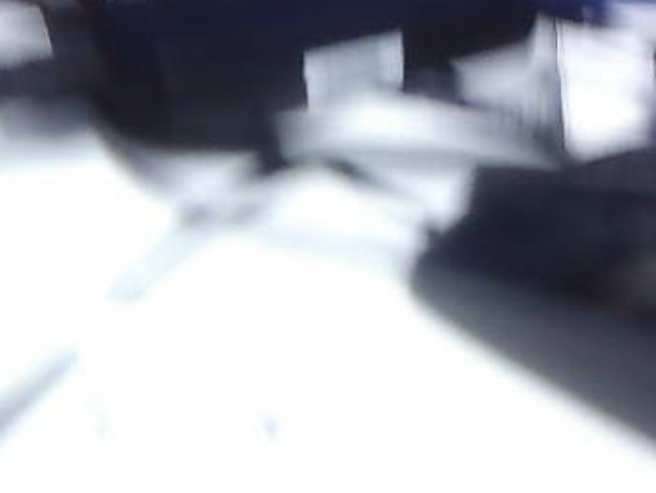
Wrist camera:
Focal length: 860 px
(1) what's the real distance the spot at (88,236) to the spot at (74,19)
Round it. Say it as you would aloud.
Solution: Five centimetres
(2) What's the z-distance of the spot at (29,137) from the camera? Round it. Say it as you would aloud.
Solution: Twenty-two centimetres
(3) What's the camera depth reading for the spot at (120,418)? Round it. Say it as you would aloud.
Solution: Fifteen centimetres
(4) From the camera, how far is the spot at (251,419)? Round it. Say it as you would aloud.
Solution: Fifteen centimetres
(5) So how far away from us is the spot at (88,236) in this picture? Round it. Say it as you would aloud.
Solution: Nineteen centimetres
